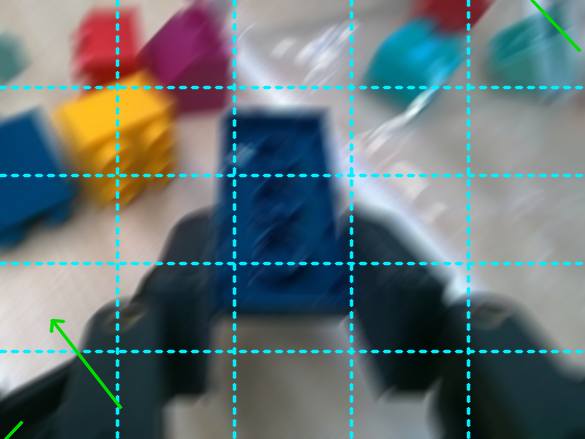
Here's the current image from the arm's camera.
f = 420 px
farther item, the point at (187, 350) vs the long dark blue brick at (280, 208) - the long dark blue brick at (280, 208)
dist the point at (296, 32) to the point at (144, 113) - 12.6 centimetres
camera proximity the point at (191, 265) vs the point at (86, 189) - the point at (191, 265)
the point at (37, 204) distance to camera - 12.0 centimetres
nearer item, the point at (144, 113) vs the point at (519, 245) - the point at (144, 113)
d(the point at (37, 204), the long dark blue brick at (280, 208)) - 7.6 centimetres
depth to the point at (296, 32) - 22.3 centimetres
